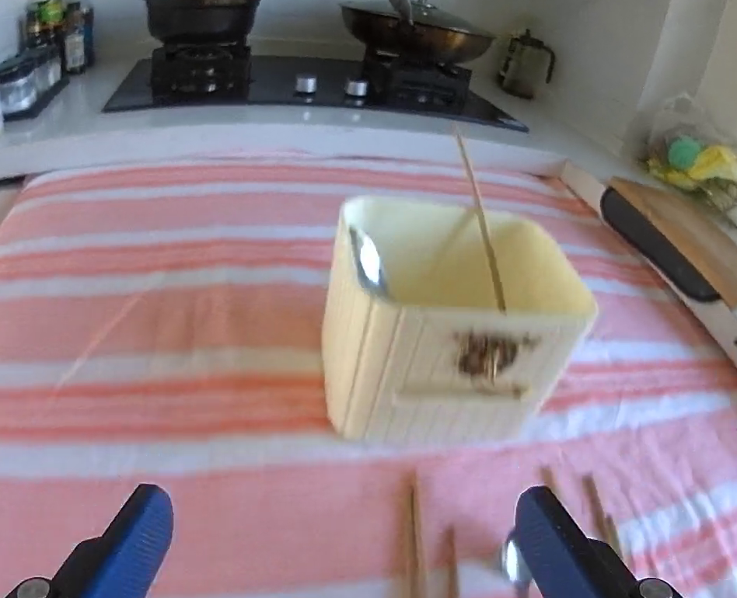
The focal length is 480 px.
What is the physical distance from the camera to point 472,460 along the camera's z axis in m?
0.328

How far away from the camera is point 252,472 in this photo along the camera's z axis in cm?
28.8

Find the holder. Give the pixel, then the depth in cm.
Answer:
(455, 321), 25.8 cm

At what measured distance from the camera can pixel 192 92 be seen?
2.330 ft

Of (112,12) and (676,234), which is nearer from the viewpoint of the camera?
(676,234)

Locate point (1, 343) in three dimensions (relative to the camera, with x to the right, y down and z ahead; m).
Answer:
(-0.311, 0.028, 0.321)

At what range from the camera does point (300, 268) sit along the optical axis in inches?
18.40

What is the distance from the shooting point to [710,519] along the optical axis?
310mm

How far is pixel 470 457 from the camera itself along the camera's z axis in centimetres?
32.9

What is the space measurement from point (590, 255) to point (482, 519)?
44.8cm

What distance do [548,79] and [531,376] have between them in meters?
1.102

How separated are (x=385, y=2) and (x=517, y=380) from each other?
87.4cm

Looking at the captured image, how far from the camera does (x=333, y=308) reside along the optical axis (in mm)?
339

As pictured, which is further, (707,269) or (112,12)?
(112,12)

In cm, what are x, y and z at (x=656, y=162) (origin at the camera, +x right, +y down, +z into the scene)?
(62.0, -31.3, 87.7)

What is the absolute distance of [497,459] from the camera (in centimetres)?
33.3

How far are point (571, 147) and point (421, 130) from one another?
348 millimetres

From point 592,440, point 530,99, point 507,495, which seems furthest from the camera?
point 530,99
